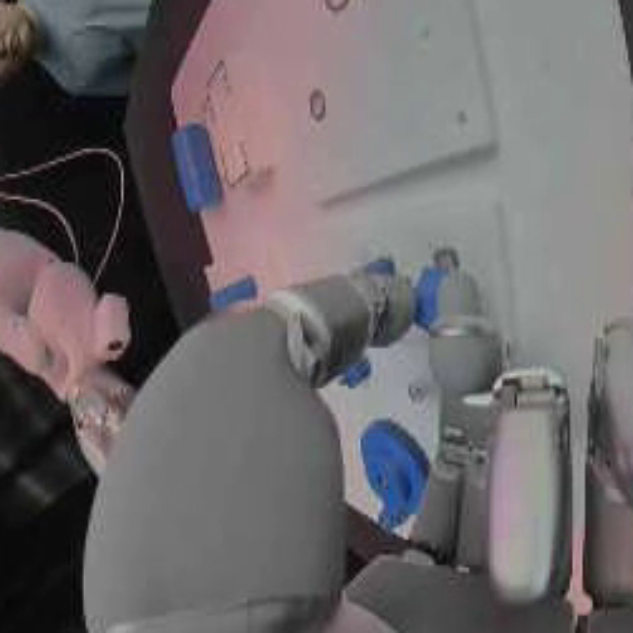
Query: Could you figure out which of pixel (x=331, y=36) and pixel (x=301, y=238) is farther away? Reply in plain English.
Result: Pixel (x=301, y=238) is further.
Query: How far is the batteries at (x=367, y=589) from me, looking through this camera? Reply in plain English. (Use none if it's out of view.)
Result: none
Query: Is it pixel (x=301, y=6) or the board at (x=540, y=61) that's farther from the camera? Reply in plain English. (Use none if it's out of view.)
Result: Pixel (x=301, y=6), by depth.
